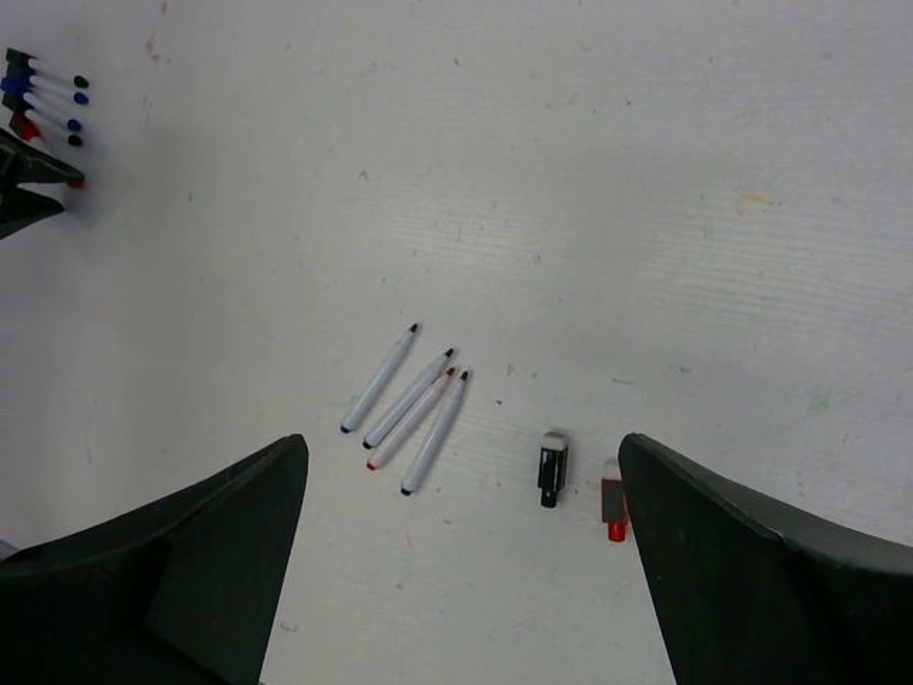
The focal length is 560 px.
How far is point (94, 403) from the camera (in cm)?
48.3
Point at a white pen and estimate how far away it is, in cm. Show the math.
Pixel: (394, 357)
Opposite edges: (343, 433), (416, 323)
Size in pixels = √((416 − 343)² + (433 − 323)²) = 132 px
Real size ≈ 8.8 cm
Depth = focal length × real size / size in pixels = 560 × 8.8 / 132 = 37.3 cm
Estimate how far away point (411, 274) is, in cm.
34.8
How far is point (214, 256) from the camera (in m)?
0.417
